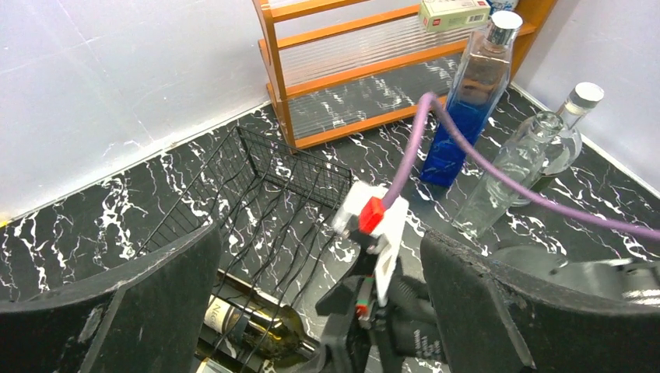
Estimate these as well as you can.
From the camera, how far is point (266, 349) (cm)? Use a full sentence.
The distance between the lens and point (266, 349) is 44.0 centimetres.

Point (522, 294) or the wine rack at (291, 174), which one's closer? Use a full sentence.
In the depth comparison of the wine rack at (291, 174) and point (522, 294), the closer one is point (522, 294).

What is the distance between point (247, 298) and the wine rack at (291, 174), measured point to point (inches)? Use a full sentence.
Going straight from point (247, 298) to the wine rack at (291, 174) covers 10.0 inches.

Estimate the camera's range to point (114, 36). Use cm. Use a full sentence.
Relative to the camera, point (114, 36) sits at a depth of 51.7 centimetres.

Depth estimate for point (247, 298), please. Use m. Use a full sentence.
In this image, the depth of point (247, 298) is roughly 0.452 metres.

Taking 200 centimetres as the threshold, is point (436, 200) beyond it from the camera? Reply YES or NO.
NO

